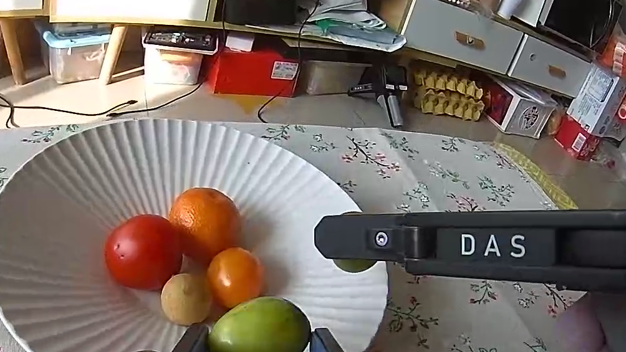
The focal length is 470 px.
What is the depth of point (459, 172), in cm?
41.9
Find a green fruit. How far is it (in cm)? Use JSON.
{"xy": [260, 336], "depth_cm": 13.7}
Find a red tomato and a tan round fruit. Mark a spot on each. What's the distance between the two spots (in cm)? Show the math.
Red tomato: at (142, 252), depth ≈ 21.9 cm
Tan round fruit: at (187, 299), depth ≈ 21.4 cm
Gap in the image plane ≈ 3.2 cm
Depth gap = 21.9 - 21.4 = 0.5 cm
Total distance = √(gap in the image plane² + depth gap²) = √(3.2² + 0.5²) = 3.2 cm
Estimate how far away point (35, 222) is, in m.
0.22
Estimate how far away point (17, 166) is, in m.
0.29
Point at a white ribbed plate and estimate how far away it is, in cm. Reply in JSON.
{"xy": [52, 218], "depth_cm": 23.0}
